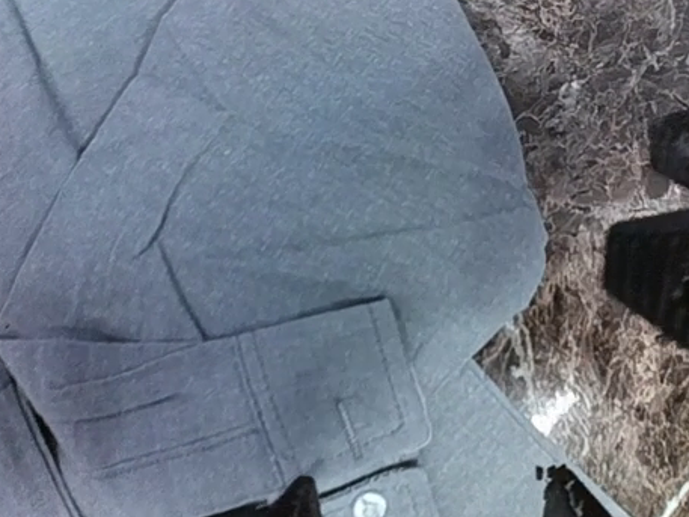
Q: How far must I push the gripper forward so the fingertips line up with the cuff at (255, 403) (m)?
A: 0.046 m.
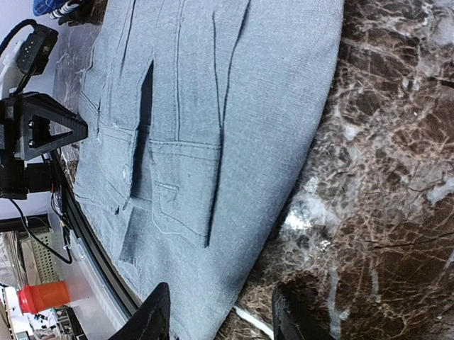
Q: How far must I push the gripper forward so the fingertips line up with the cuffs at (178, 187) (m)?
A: 0.048 m.
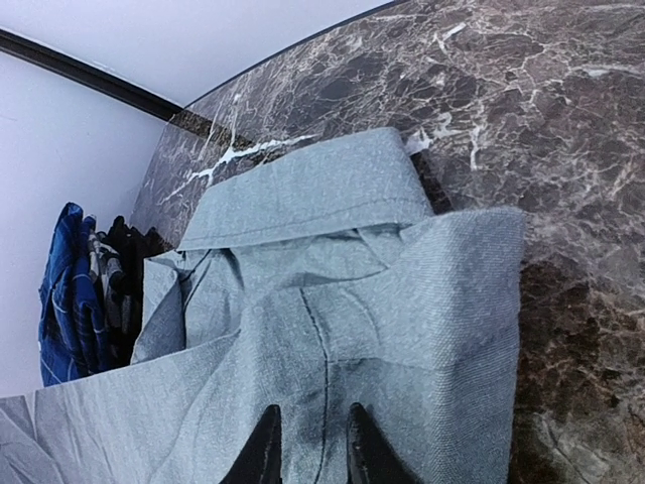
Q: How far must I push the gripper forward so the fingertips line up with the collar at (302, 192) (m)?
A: 0.061 m.
